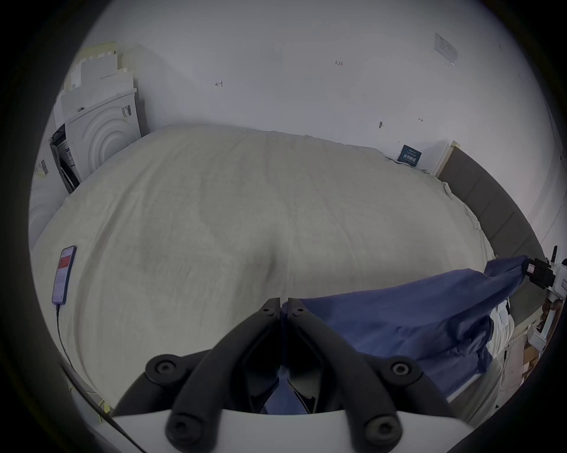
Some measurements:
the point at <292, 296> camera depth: 249 millimeters.
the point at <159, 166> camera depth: 437 millimeters.
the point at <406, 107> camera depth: 662 millimeters.
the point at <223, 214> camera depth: 339 millimeters.
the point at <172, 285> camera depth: 224 millimeters.
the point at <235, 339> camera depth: 63 millimeters.
